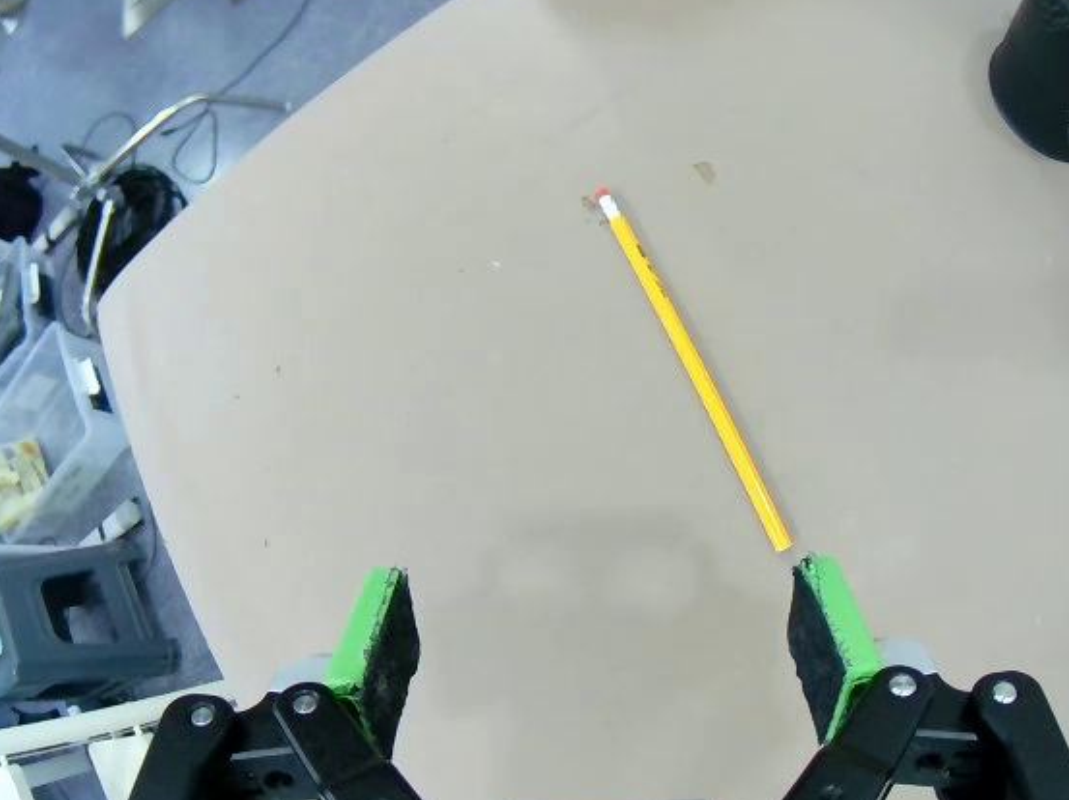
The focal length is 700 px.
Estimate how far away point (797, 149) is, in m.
0.313
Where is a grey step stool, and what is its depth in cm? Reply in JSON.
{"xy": [24, 652], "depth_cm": 98.0}
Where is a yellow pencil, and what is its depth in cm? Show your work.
Location: (621, 227)
Endpoints: (604, 189), (785, 547)
Apparent size = √((785 - 604)² + (547 - 189)²) = 401 px
Physical size ≈ 18.4 cm
Depth = focal length × physical size / apparent size = 700 × 18.4 / 401 = 32.1 cm
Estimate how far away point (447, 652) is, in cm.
32.0
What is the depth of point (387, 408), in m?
0.344
